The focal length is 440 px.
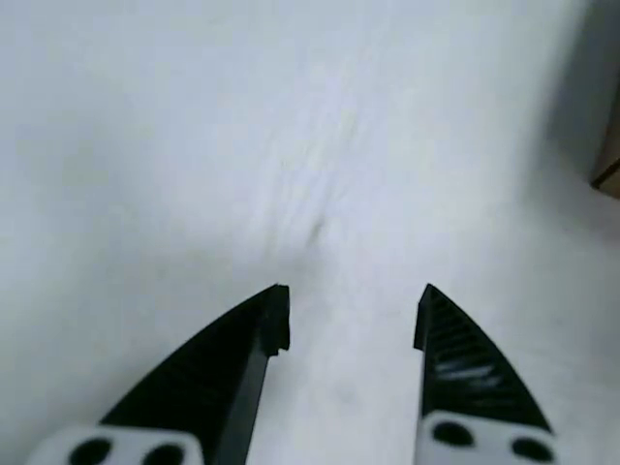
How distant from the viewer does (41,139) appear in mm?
211

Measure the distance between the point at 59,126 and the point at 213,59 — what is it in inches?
3.28

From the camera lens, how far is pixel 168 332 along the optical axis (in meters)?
0.173

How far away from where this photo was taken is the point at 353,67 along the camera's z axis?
0.228 metres

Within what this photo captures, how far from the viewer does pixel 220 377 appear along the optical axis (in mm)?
93

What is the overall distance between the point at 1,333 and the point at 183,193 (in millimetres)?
91

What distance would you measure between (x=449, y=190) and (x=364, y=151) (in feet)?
0.140

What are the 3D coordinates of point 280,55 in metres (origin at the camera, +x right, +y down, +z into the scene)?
(-0.015, -0.093, 0.232)

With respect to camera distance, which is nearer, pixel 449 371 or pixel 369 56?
pixel 449 371

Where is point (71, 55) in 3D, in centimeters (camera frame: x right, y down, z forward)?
(-12.7, -9.4, 23.3)

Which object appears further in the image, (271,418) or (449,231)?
(449,231)

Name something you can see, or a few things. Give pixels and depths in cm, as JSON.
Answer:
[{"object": "bare white table", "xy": [290, 145], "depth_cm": 20.9}]

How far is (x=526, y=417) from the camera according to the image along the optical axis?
0.258 ft

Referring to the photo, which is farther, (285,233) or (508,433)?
(285,233)

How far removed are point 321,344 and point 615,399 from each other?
0.112 metres

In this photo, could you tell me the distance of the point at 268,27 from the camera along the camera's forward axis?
240mm

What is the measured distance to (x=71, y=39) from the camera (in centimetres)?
23.8

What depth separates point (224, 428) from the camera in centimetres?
7.9
